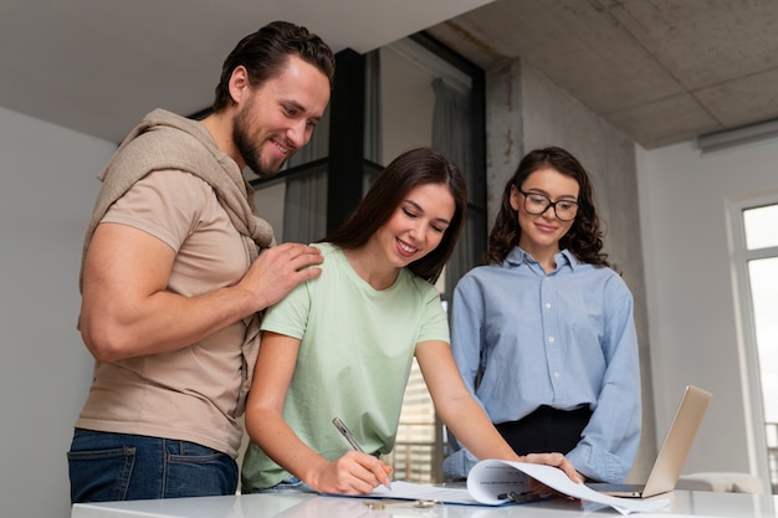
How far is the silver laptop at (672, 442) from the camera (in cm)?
120.0
